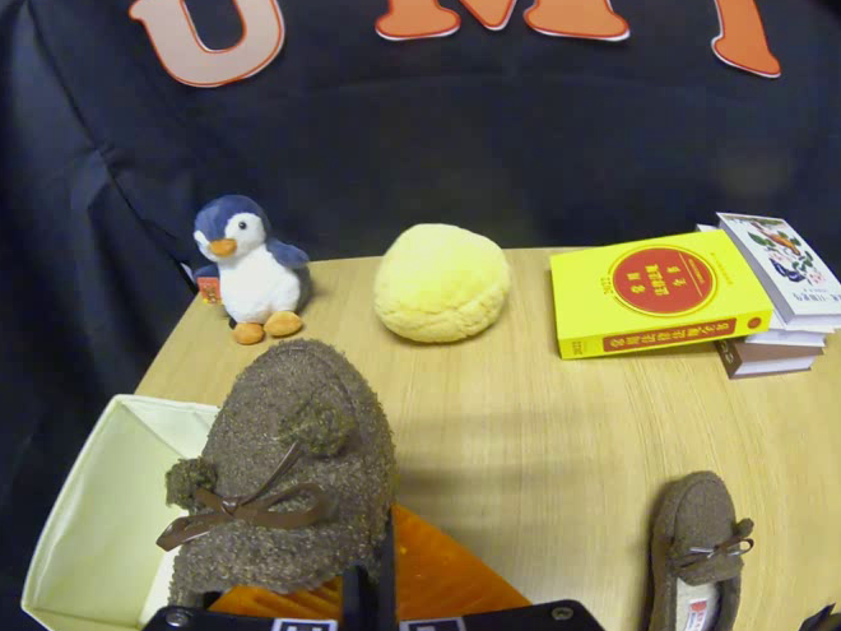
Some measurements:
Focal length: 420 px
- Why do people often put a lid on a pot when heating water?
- A lid traps heat, so the water boils sooner.
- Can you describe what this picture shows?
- A gripper holds a fuzzy brown slipper-like shoe over a wooden table with a matching shoe, a plush penguin, a round yellow plush object, some books and an open pale bin, in front of a dark cloth.
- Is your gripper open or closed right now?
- My gripper is closed around a fuzzy brown shoe.
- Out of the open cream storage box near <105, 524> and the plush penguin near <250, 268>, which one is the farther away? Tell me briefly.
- The plush penguin is farther.
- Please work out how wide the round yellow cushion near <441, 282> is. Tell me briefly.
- About 16.0 cm, judging by the image.
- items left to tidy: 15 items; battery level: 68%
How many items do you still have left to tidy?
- I have 15 items left to tidy.
